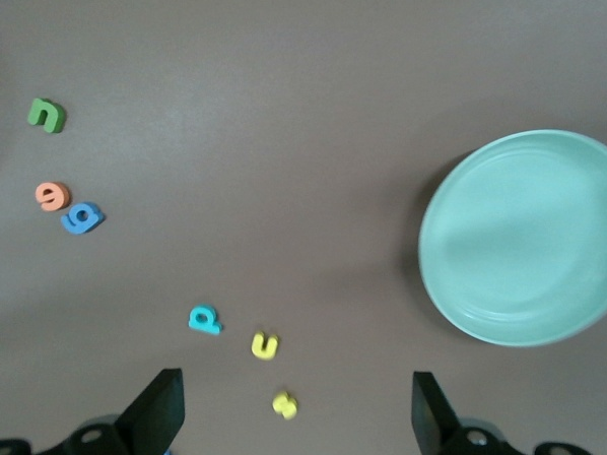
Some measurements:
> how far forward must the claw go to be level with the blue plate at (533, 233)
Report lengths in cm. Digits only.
20.4
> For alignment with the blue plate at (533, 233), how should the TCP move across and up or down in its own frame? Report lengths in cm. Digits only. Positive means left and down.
-20.4, -4.0
